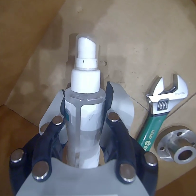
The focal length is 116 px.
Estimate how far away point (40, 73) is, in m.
0.13
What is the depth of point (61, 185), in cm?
5.2
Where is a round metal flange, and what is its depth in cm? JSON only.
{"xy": [177, 148], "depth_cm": 13.2}
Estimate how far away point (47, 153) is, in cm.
6.5
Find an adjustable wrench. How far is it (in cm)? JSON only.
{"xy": [158, 114], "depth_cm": 13.3}
